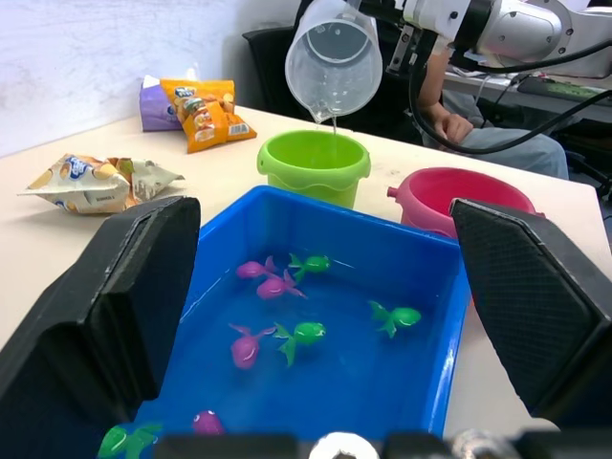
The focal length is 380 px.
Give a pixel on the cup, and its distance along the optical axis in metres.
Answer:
[334,54], 0.372 metres

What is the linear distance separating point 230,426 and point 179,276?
0.175 metres

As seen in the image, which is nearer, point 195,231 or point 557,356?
point 557,356

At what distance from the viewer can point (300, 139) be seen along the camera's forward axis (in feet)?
1.403

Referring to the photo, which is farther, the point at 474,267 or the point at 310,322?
the point at 310,322

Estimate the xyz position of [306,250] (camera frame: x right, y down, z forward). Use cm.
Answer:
(0.4, 1.9, 34.3)

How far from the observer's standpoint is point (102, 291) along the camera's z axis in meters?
0.058

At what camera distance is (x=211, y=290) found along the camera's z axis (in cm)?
30.8

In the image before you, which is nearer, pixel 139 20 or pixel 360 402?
pixel 360 402

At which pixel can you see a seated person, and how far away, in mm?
[478,133], 926 mm

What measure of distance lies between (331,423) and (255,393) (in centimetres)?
5.0

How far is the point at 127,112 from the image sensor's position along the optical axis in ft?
2.348

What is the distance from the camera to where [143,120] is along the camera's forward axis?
636 millimetres

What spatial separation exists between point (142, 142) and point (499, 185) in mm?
532

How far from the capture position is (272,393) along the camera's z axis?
23.9cm

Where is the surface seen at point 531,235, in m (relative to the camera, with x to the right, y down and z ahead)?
(0.042, 0.001, 0.069)

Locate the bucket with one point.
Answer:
[316,163]

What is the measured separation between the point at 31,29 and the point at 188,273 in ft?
2.189

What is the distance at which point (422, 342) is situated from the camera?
276mm

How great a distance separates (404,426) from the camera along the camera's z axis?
0.223 metres
